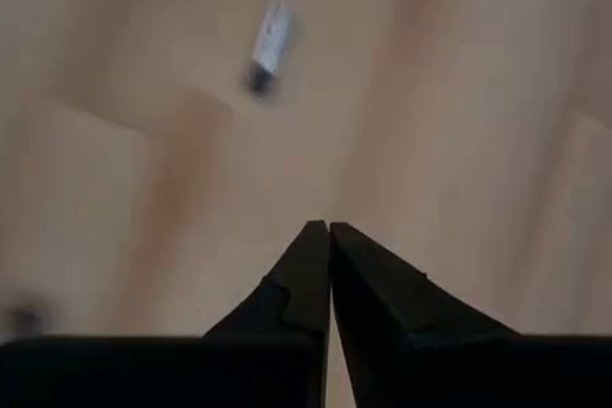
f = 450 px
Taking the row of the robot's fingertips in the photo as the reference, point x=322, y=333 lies below it.
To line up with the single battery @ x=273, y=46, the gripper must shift left.
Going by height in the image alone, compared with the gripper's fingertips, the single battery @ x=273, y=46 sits higher.
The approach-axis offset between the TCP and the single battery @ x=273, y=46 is 117 mm.
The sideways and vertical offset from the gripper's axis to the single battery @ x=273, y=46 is 17 mm left and 37 mm up.
